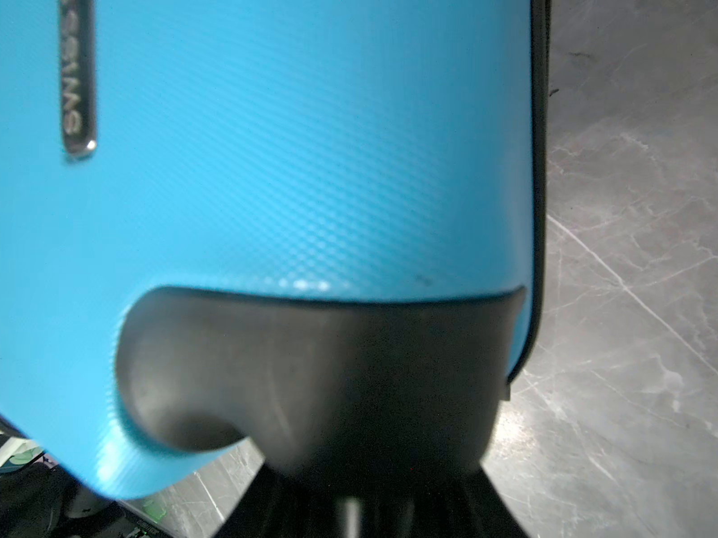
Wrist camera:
[request] I'd like the distance from the camera to pixel (275, 161).
[reply] 5.0 cm.
[request] distance from camera to pixel (621, 79)?
[reply] 19.8 cm.
[request] Is pixel (143, 248) farther from the camera than pixel (658, 76), or is it the other way around?
[reply] Pixel (658, 76).
[request] How far from the camera would you say pixel (116, 304) is?
[reply] 6.3 cm.
